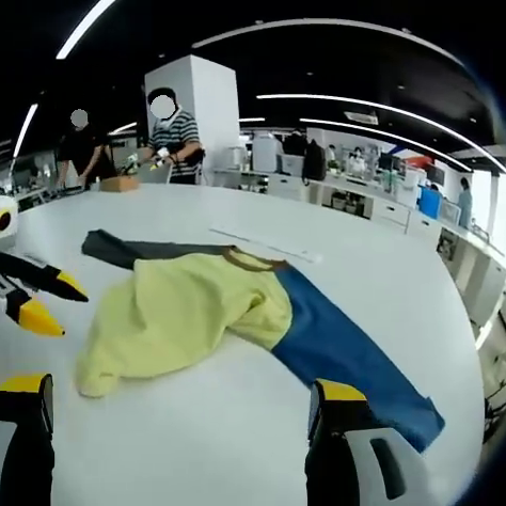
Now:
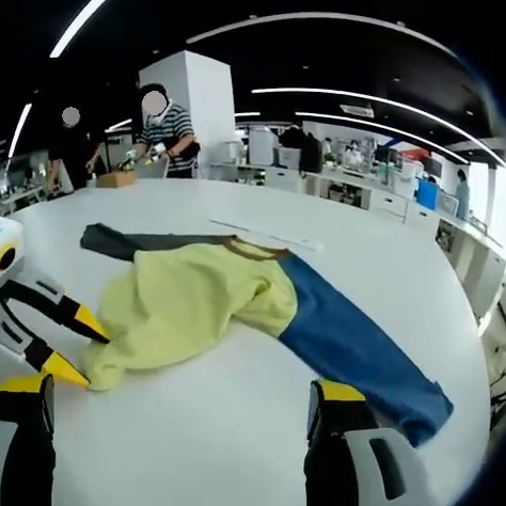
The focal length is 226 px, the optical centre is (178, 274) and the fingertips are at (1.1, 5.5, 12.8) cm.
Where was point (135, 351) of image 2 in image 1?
[130, 360]
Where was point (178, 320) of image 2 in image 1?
[174, 330]
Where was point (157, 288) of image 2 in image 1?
[155, 297]
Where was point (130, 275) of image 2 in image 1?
[129, 284]
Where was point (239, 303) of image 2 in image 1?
[234, 316]
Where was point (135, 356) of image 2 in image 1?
[130, 364]
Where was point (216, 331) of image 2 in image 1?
[210, 342]
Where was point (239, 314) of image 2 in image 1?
[233, 326]
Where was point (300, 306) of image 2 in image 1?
[295, 320]
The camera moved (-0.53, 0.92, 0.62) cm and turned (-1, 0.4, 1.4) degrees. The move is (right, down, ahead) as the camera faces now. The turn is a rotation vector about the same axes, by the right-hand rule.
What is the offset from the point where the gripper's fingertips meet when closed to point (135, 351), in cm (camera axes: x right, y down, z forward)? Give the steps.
Same point in image 1: (130, 360)
Lens distortion: small
Without the rotation = (130, 360) rotated by (1, -0.4, -1.4) degrees = (131, 357)
Shift in y = 357 - 351 = 6 px, too small to triangulate
Depth by eye ≈ 20.5 cm
Right of the camera ≈ -4.1 cm
Down from the camera ≈ 7.4 cm
From the fingertips = (right, down, depth) - fingertips = (-4.1, 7.4, 20.5) - (1.1, 5.5, 12.8) = (-5.2, 1.9, 7.7) cm
If I closed now, would that point be between the fingertips? no
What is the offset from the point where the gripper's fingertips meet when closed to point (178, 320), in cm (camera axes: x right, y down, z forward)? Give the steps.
Same point in image 1: (174, 330)
Lens distortion: small
Without the rotation = (174, 330) rotated by (1, -0.4, -1.4) degrees = (174, 326)
Shift in y = 326 - 320 = 6 px, too small to triangulate
Depth by eye ≈ 25.9 cm
Right of the camera ≈ 0.1 cm
Down from the camera ≈ 5.4 cm
From the fingertips = (right, down, depth) - fingertips = (0.1, 5.4, 25.9) - (1.1, 5.5, 12.8) = (-1.0, -0.1, 13.1) cm
If I closed now, would that point be between the fingertips? no
